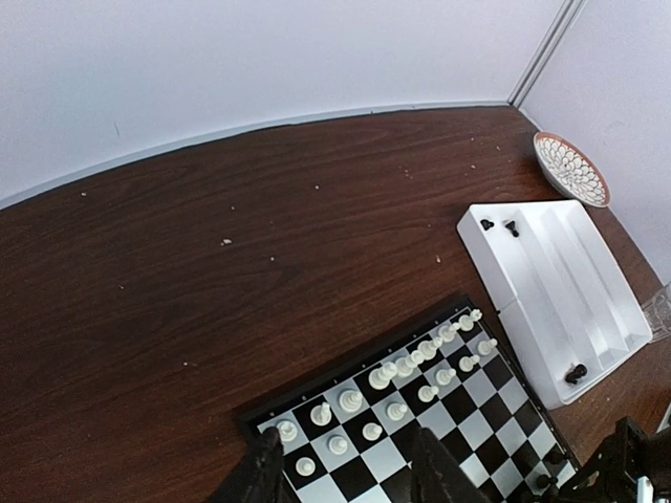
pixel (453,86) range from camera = 0.653 m
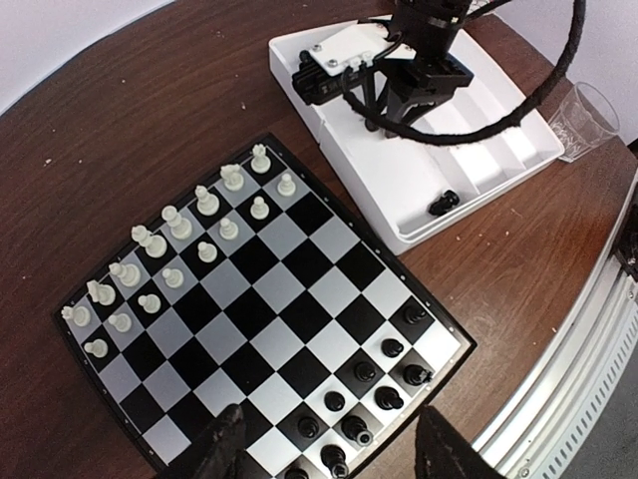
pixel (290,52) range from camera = 0.350 m
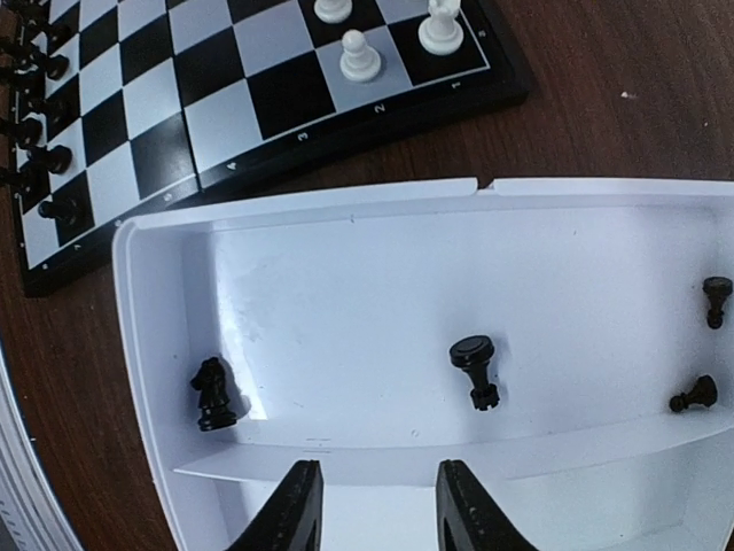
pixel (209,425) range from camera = 0.146 m
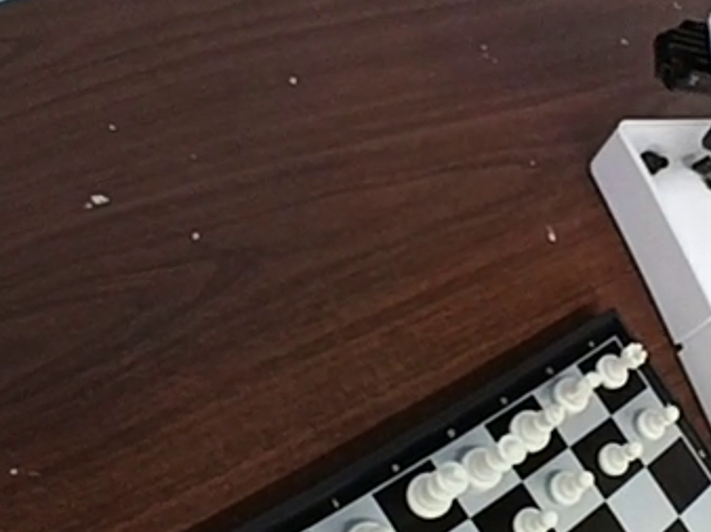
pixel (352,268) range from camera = 0.359 m
